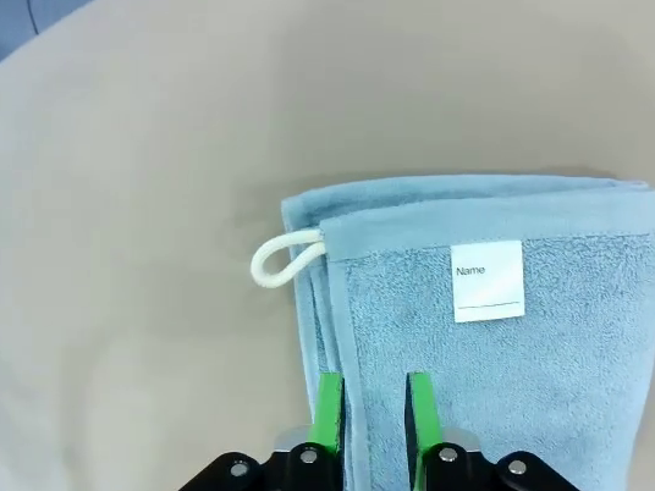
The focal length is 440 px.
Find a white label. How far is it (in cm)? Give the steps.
Location: (486, 280)
Endpoints: (485, 242), (490, 319)
Size in the image = sqrt((490 - 485)**2 + (319 - 242)**2) = 77 px
True size ~ 3.3 cm
Depth = focal length * true size / size in the image = 440 * 3.3 / 77 = 18.9 cm
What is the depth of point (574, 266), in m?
0.179
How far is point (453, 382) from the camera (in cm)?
18.7
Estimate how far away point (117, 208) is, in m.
0.201
